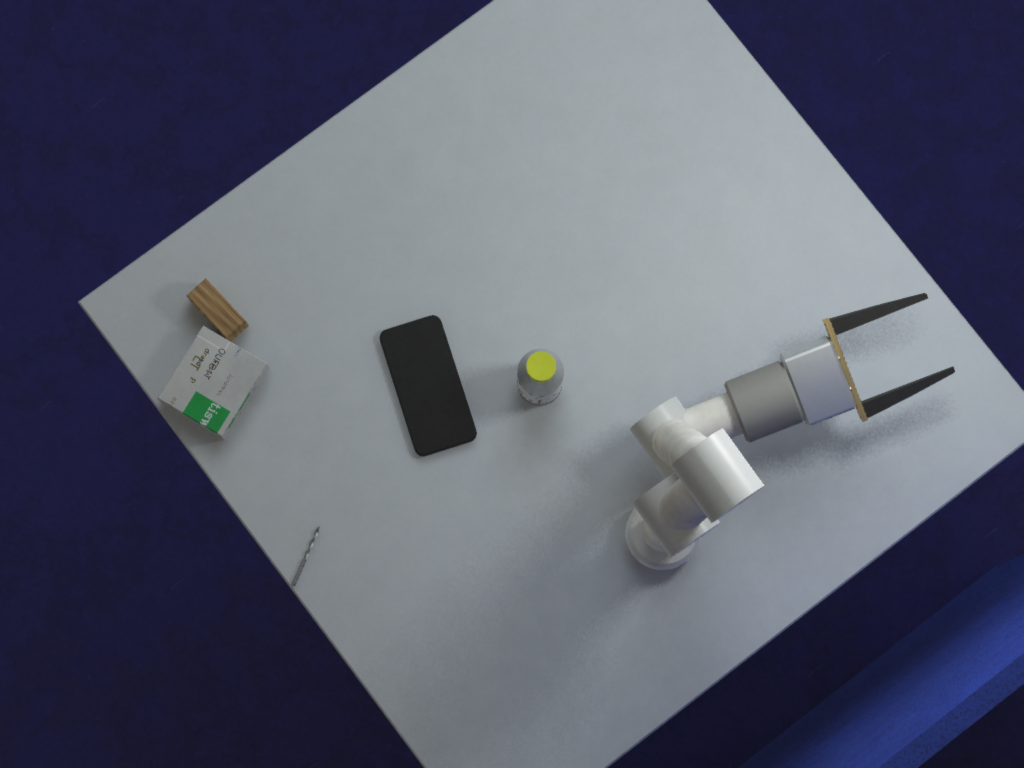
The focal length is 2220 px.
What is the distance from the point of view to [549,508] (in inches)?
91.36

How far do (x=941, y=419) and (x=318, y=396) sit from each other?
65.8 cm

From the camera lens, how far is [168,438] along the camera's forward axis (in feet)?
9.833

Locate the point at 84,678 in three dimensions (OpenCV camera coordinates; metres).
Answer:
(-0.568, 0.391, 2.943)

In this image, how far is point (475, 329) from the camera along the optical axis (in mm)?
2352

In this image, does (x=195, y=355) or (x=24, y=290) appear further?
(x=24, y=290)

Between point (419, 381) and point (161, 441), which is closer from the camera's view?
point (419, 381)

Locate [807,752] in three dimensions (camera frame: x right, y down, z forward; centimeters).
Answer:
(32.4, 40.4, 242.9)

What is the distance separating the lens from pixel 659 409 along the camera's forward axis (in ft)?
7.318

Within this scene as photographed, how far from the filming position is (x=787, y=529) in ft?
7.604

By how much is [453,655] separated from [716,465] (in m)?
0.463

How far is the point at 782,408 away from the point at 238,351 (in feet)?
1.868

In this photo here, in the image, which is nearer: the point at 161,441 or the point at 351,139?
the point at 351,139

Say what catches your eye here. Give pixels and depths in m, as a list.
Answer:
- box (213,382): 2.313 m
- bottle (540,377): 2.235 m

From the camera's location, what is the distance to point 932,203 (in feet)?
10.025

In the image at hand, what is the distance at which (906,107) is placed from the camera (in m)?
3.079

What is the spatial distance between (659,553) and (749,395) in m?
0.194

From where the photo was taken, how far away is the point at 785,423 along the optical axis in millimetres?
2226
